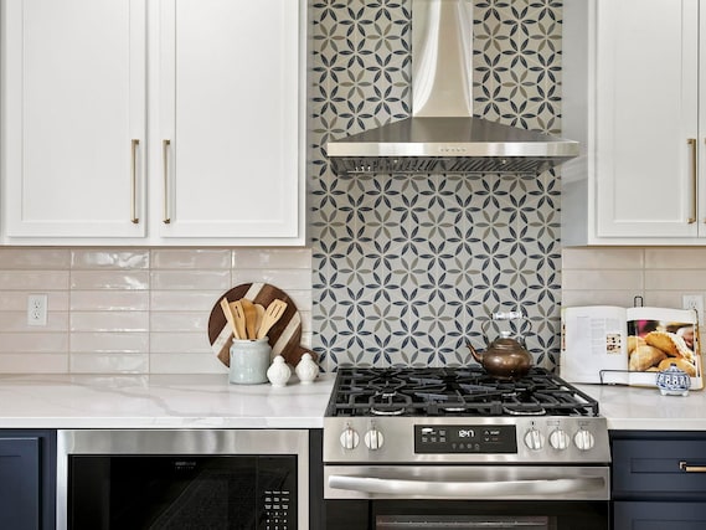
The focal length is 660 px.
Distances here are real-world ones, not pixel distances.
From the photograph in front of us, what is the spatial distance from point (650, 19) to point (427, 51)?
735mm

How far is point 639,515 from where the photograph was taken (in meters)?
1.78

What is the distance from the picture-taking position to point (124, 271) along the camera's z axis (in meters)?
2.52

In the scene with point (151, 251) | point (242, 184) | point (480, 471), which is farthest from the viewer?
point (151, 251)

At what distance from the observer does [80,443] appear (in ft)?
6.05

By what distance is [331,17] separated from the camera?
2.50 m

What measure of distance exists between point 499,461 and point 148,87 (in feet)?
5.16

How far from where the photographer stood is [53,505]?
1.86 metres

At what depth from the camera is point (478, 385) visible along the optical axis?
2172 mm

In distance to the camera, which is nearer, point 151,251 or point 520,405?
point 520,405

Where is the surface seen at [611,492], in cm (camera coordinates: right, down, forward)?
(71, 62, 178)

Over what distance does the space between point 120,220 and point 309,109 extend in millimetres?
768

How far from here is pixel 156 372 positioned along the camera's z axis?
252 cm

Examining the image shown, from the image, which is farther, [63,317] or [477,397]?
[63,317]

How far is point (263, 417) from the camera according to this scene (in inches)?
71.6

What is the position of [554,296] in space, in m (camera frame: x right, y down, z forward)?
(0.77, 0.12, 2.48)

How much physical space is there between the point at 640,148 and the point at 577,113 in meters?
0.26

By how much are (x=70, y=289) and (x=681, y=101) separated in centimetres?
227

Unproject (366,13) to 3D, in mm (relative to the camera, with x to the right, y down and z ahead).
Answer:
(52, -959, 2498)

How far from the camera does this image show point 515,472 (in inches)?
69.5

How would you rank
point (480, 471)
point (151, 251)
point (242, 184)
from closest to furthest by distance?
point (480, 471) → point (242, 184) → point (151, 251)

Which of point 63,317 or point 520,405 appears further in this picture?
point 63,317

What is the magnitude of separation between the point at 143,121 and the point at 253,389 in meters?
0.95
